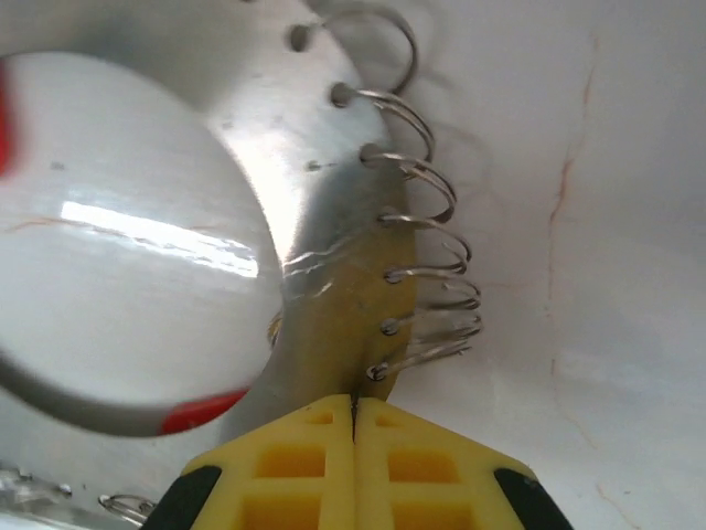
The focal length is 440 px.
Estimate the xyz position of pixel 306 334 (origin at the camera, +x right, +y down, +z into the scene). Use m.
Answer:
(-0.010, 0.016, 0.100)

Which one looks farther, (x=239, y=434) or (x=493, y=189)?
(x=239, y=434)

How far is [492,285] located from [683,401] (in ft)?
0.194

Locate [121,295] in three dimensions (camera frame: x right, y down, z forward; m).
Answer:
(-0.056, 0.007, 0.105)

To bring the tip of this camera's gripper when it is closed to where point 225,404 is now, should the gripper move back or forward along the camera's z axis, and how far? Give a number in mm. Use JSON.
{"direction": "forward", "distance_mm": 20}

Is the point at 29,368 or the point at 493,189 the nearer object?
the point at 493,189

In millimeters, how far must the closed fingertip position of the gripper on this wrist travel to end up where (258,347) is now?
30

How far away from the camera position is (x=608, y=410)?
4.29 inches

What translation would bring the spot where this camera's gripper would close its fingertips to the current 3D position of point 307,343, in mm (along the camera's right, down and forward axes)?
(-12, -15, 7)

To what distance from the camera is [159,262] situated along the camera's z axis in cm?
10.1

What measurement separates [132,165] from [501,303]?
0.291 feet

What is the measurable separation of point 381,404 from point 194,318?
51 millimetres

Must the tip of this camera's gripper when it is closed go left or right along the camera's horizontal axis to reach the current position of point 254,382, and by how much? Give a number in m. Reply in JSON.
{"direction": "left", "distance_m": 0.026}

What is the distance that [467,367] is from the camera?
10.6cm

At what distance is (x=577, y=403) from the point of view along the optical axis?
0.109 meters

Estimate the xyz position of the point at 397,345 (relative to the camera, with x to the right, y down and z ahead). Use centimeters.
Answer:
(1.1, 1.9, 10.2)

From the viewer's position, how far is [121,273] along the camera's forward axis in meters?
0.103

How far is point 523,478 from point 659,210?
0.220ft

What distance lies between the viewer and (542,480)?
0.117m

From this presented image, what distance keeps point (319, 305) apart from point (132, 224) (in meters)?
0.047

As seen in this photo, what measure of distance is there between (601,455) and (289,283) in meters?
0.094

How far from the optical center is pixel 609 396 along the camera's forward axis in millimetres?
108

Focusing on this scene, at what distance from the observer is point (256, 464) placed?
6.6 cm

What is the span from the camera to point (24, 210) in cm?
9.8

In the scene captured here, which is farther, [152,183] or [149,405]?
[149,405]
